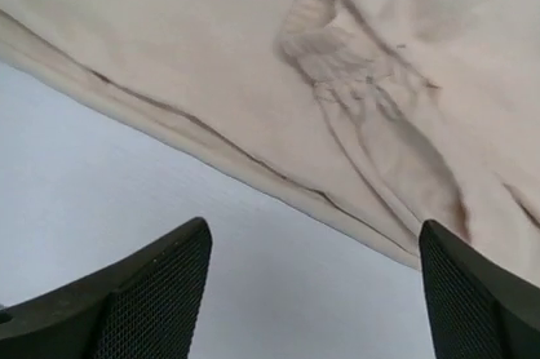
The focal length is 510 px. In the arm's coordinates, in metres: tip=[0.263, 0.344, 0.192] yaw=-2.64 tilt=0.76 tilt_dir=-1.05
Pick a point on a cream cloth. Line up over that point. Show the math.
Cream cloth: pixel (513, 34)
Spot straight below the gripper: (331, 168)
Offset right in the picture ≈ 0.111 m
Offset up in the picture ≈ 0.083 m
Picture right, in the arm's axes = (cos(yaw), sin(yaw)) = (cos(-2.64), sin(-2.64)) = (-0.877, -0.481)
Picture up, in the arm's axes = (-sin(yaw), cos(yaw)) = (0.481, -0.877)
Move = offset right × picture right + offset up × picture up = 0.111 × (-0.877, -0.481) + 0.083 × (0.481, -0.877) = (-0.057, -0.126) m
Goal = tip + move = (0.263, 0.344) + (-0.057, -0.126) = (0.206, 0.218) m
Distance to move = √((-0.057)² + (-0.126)²) = 0.138 m
Already lined up (within 0.02 m)? 0.138 ≥ 0.02, so no
